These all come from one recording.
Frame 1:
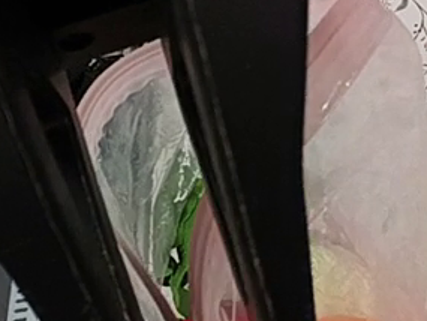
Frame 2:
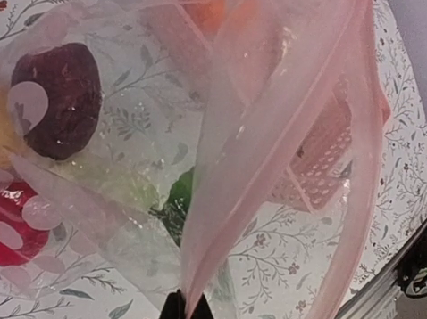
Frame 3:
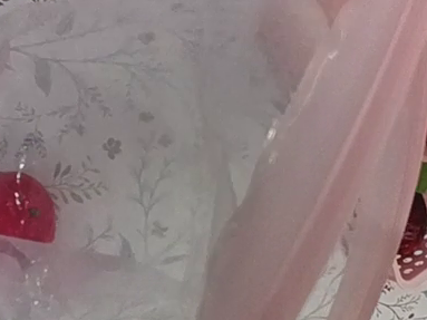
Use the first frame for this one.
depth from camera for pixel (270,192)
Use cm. 5.9
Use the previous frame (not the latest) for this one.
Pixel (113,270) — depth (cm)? 28.0
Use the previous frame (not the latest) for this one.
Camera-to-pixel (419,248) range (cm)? 52.4
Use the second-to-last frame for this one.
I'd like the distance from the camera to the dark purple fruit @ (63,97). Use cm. 18.4
